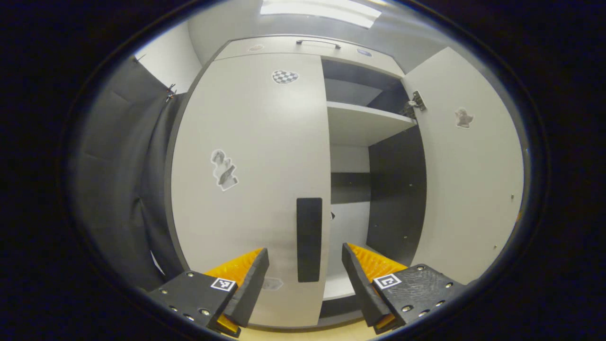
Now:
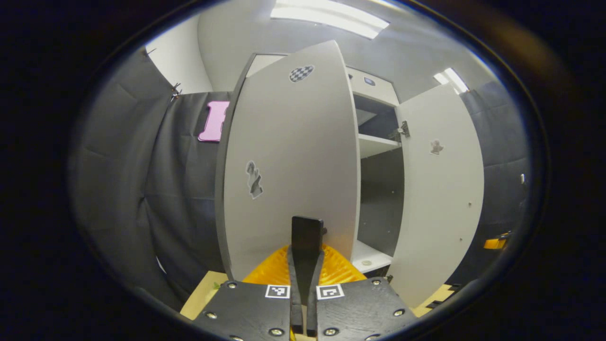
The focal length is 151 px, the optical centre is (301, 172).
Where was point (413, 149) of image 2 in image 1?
[433, 125]
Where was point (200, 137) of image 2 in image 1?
hidden
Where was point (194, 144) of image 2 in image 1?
hidden
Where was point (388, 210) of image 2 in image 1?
[407, 205]
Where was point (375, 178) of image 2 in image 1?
[389, 167]
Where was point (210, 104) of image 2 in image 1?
hidden
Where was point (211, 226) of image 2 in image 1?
hidden
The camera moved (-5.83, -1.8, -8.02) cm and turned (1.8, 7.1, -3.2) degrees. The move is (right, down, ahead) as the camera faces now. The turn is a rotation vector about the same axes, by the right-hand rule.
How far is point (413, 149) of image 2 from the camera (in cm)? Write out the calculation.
Match in image 1: (433, 125)
Lens distortion: too large to triangulate
Depth ≈ 35.0 cm
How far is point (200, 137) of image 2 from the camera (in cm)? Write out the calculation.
Match in image 1: hidden, so can't triangulate
Depth ≈ 75.7 cm
